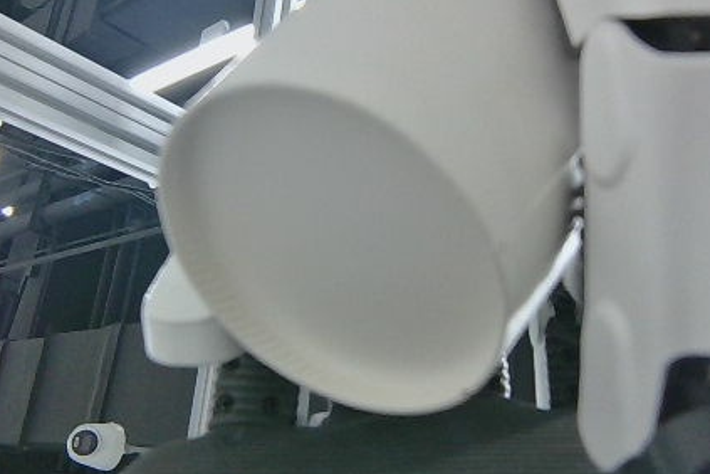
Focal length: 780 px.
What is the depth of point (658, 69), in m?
0.09
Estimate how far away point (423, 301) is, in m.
0.11
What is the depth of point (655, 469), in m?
0.09
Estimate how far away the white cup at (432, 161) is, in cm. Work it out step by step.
True span: about 5.0 cm
Opposite edges: (287, 18), (545, 273)
Apparent span = sqrt((545 - 287)^2 + (273 - 18)^2) = 363 px
Depth = focal length * true span / apparent span = 780 * 5.0 / 363 = 10.7 cm
